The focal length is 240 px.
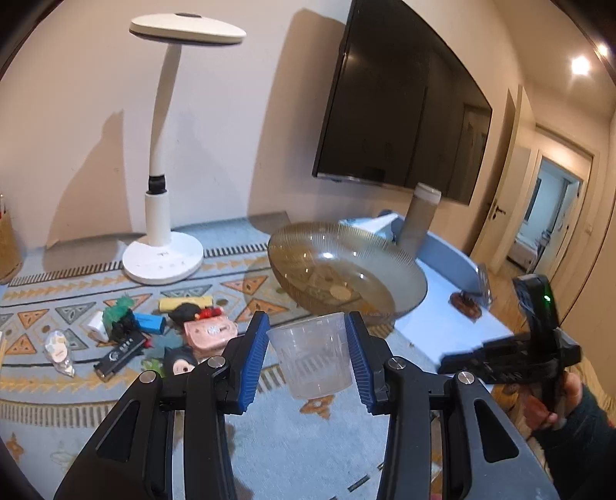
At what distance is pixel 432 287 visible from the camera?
49.8cm

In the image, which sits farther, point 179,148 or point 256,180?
point 256,180

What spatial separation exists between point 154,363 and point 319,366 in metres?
0.193

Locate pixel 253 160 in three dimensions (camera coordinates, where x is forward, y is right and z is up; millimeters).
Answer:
(477, -111, 208)

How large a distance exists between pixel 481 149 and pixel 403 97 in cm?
68.2

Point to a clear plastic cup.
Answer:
[313,358]

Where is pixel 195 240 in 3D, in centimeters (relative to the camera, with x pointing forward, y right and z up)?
(42.3, -21.2, 3.1)

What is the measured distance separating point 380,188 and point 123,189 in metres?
0.717

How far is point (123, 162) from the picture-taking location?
0.324m

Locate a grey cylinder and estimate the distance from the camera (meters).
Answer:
(419, 219), 0.538 meters

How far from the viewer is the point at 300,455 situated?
16.6cm

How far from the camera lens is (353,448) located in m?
0.178

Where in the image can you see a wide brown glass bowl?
[292, 245]

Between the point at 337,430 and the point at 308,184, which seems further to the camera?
the point at 308,184

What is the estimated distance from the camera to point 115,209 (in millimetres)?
358

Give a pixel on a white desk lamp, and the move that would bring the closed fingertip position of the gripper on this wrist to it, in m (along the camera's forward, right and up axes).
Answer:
(161, 265), offset (0.208, -0.236, 0.020)

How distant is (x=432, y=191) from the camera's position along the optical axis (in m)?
0.495

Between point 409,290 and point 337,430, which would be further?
point 409,290

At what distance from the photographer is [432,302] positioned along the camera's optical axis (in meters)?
0.443

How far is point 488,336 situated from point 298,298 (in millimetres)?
417

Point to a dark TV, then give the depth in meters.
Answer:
(400, 108), 0.466 meters

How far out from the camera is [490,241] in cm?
153.5
